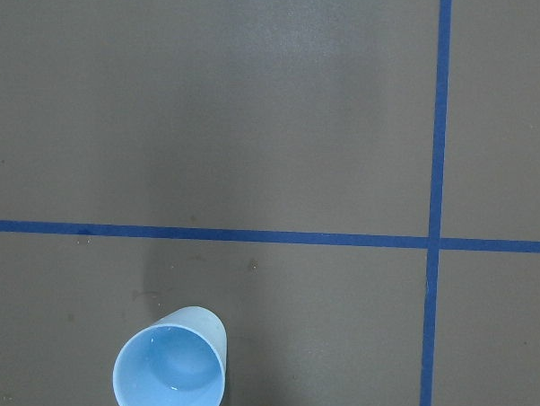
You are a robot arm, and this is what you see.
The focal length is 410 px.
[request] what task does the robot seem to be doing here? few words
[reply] unclear, maybe picking up a cup
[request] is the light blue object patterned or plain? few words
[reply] plain, no pattern
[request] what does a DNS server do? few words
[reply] turns domain names into IP addresses
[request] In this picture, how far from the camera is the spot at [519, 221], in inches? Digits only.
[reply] 13.8
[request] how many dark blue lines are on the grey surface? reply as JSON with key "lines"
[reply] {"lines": 2}
